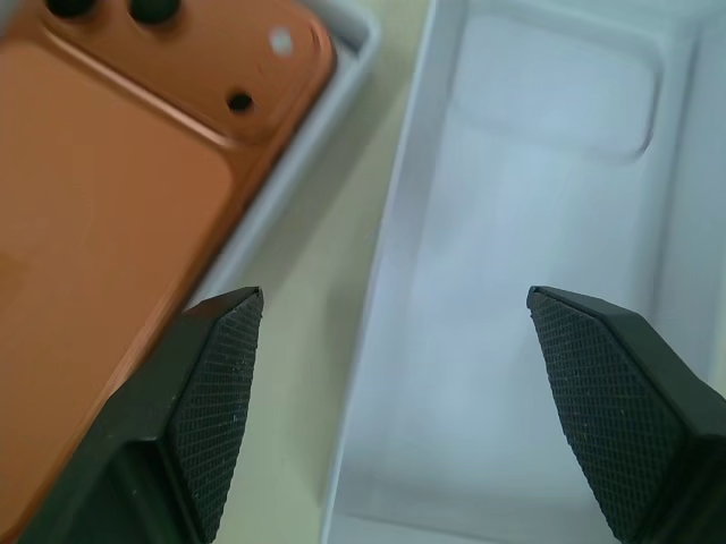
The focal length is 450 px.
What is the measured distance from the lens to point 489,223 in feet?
0.499

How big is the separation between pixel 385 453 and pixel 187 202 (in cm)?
9.7

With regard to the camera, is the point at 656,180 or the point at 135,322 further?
the point at 656,180

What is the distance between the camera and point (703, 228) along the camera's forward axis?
0.164m

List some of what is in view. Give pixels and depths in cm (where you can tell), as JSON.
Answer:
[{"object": "white lid", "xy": [533, 285]}, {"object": "flat white card", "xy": [567, 149], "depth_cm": 16.0}]

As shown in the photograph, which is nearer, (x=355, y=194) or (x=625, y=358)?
(x=625, y=358)

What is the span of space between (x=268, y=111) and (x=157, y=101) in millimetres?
31

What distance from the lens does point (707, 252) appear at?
0.163 meters

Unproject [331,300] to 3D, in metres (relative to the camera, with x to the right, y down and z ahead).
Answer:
(-0.008, 0.009, 0.146)

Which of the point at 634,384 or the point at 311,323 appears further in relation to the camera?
the point at 311,323

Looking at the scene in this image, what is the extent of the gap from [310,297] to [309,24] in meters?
0.082

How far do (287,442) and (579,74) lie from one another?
0.166 meters

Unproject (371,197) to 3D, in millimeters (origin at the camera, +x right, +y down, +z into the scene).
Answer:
(5, -25, 150)

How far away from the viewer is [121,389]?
0.063 m

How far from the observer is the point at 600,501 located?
74 millimetres

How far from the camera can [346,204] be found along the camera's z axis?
149mm

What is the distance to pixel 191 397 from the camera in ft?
0.207

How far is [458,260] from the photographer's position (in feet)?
0.490
